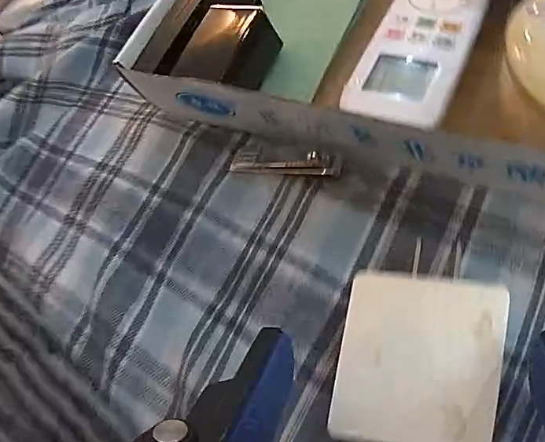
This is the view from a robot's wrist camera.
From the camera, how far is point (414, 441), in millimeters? That's 117mm.
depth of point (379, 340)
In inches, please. 5.2in, roughly.
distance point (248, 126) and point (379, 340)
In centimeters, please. Roughly 10.8cm in a straight line.
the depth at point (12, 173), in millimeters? The depth is 259mm.
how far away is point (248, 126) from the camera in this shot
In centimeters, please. 20.0cm or so.
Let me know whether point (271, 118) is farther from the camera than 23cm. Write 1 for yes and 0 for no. 0
